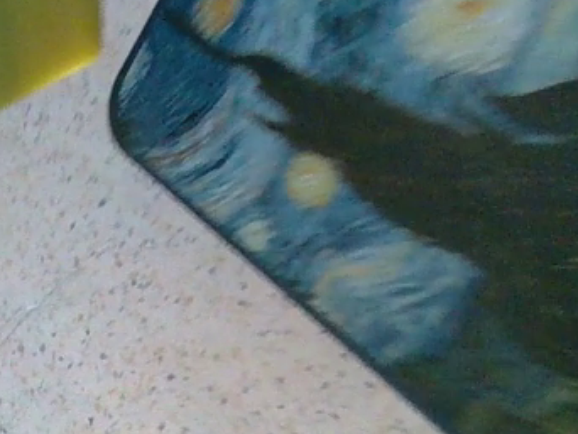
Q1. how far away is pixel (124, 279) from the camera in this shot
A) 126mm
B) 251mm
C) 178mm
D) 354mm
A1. B)

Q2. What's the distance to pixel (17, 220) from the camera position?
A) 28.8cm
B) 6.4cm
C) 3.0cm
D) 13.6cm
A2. A)

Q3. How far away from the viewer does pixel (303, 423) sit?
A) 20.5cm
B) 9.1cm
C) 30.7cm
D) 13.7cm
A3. A)

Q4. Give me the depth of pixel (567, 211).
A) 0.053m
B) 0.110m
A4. B)

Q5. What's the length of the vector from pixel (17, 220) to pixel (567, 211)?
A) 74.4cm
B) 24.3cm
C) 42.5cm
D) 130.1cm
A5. B)

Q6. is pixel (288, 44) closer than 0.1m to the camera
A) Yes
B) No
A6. B)

